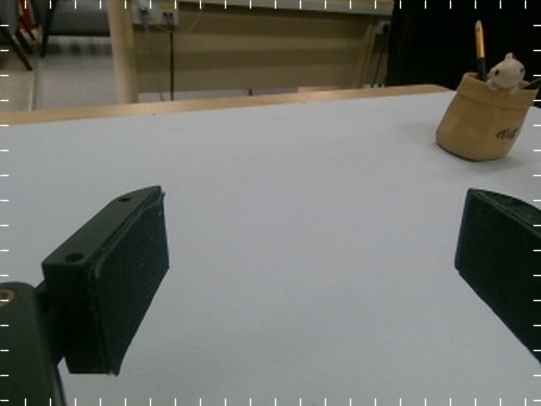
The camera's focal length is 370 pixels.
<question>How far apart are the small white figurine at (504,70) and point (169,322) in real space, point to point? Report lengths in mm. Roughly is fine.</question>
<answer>approx. 355 millimetres</answer>
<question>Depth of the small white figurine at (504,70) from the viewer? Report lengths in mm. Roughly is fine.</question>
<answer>approx. 332 millimetres</answer>
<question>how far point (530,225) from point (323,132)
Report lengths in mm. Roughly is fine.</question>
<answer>approx. 342 millimetres</answer>
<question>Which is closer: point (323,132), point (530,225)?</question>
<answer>point (530,225)</answer>
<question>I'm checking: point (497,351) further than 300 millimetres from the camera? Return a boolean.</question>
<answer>false</answer>
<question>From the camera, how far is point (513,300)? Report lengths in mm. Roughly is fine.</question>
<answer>approx. 79 millimetres</answer>
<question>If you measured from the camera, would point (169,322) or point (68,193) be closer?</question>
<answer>point (169,322)</answer>
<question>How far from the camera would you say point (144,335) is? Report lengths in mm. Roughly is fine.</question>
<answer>approx. 173 millimetres</answer>
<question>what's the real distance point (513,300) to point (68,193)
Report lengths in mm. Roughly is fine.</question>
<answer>approx. 269 millimetres</answer>
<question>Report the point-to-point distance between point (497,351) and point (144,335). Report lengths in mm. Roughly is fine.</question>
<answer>approx. 175 millimetres</answer>
